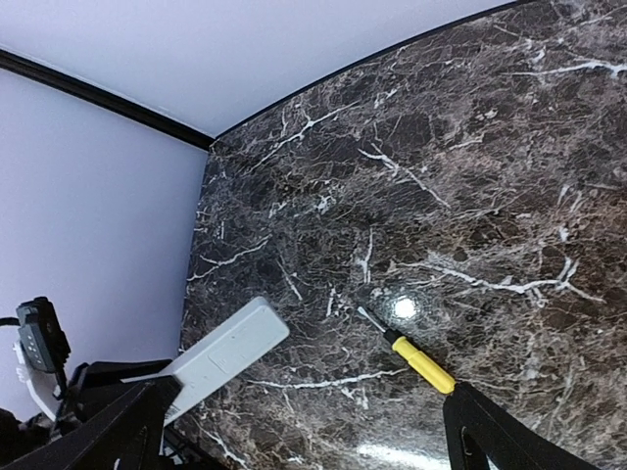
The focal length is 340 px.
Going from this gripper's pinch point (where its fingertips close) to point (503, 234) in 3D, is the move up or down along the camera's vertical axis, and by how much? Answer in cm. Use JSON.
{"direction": "up", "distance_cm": 5.3}

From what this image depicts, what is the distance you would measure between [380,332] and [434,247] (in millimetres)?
117

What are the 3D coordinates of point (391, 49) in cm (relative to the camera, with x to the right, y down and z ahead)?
(14.1, -30.1, 47.2)

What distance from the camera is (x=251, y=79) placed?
61.8 centimetres

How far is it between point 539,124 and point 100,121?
2.739ft

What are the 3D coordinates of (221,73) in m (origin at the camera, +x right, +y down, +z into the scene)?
(-0.164, -0.323, 0.603)

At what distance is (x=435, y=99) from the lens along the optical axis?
39.5 cm

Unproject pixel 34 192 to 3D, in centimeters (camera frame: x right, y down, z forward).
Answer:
(-55.9, -9.0, 53.8)

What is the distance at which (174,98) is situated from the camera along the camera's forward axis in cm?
68.6

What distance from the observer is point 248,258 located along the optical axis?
58.6 cm

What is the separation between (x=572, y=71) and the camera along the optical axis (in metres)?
0.27

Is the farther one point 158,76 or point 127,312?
point 127,312

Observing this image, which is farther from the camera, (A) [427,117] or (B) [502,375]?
(A) [427,117]

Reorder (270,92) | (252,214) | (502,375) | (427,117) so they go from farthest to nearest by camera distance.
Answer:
(270,92)
(252,214)
(427,117)
(502,375)

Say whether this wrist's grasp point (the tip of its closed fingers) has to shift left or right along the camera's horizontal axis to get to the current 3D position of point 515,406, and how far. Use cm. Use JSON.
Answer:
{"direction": "right", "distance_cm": 20.2}

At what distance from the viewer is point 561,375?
0.23 m

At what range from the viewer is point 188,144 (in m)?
0.83

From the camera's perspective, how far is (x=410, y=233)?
0.38 metres

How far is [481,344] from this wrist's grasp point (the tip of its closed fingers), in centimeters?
27.2

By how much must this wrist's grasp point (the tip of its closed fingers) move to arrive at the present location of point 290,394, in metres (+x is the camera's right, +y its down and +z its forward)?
(-0.020, 0.174, 0.351)

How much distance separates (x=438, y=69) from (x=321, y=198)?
255 mm

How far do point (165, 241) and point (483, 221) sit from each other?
680mm

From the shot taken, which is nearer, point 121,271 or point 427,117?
point 427,117

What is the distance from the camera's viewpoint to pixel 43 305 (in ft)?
0.63

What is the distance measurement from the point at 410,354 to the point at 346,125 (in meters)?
0.34

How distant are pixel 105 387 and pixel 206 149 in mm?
748

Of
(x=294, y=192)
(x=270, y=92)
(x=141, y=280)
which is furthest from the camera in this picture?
(x=141, y=280)
